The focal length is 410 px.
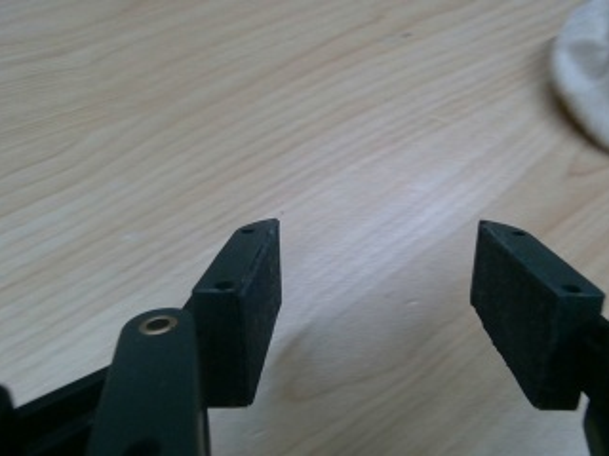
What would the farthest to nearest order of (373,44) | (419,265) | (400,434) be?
(373,44) → (419,265) → (400,434)

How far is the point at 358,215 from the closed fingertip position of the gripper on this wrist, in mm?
35

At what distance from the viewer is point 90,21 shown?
0.22 m

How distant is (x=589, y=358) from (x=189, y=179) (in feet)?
0.45

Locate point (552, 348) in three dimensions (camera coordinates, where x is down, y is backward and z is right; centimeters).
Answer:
(2.1, -6.6, 4.2)

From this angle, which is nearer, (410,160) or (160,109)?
(410,160)

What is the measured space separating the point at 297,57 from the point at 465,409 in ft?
0.55

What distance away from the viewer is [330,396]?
4.41 inches

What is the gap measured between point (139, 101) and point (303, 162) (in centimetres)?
8.1

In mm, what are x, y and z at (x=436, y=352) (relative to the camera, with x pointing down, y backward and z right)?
(36, -117, 38)

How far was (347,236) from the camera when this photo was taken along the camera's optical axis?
5.54 inches

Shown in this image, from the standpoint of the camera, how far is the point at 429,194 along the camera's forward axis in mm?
149

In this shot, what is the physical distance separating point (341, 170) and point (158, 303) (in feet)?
0.26

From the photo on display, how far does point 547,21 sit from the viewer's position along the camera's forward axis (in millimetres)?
211

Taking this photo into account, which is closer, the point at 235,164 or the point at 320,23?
the point at 235,164

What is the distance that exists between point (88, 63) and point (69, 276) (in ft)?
0.38

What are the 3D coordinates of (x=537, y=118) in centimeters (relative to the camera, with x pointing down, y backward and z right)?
(-4.7, -16.9, 10.0)

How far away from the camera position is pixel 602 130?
15.8 centimetres

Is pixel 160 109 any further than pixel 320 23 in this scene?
No

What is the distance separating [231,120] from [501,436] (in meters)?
0.15

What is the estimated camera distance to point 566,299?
6.4 centimetres

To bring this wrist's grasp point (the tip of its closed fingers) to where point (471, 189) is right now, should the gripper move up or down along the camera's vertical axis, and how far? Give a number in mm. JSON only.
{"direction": "up", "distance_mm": 22}

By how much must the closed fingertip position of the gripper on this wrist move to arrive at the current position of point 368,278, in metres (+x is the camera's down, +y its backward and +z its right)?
(0.009, -0.019, 0.001)

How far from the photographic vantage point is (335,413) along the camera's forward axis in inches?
4.31

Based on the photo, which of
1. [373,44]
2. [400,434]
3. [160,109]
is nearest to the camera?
[400,434]

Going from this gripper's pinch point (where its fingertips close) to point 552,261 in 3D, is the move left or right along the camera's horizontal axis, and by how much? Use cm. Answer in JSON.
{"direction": "right", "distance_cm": 2.8}

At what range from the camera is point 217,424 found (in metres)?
0.11
